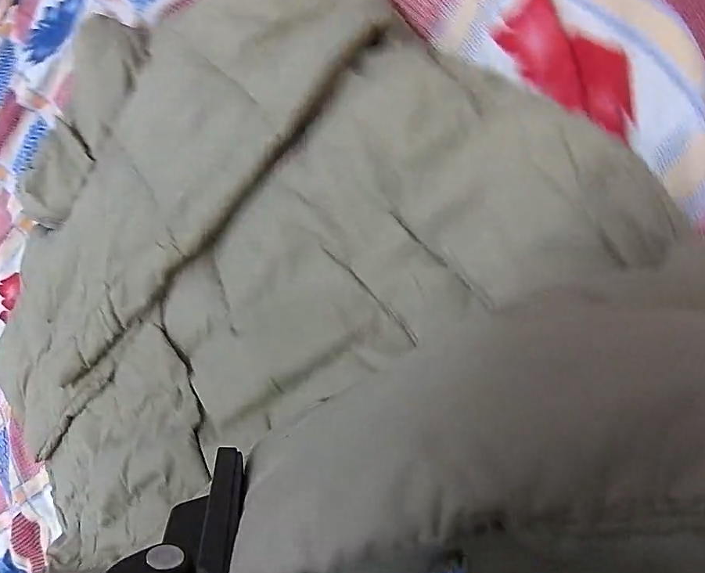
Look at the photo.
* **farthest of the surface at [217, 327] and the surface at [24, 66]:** The surface at [24, 66].
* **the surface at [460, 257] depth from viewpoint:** 21.7 centimeters.
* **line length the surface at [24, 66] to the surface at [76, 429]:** 50.6 centimeters.
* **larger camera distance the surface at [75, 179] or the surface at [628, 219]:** The surface at [75, 179].
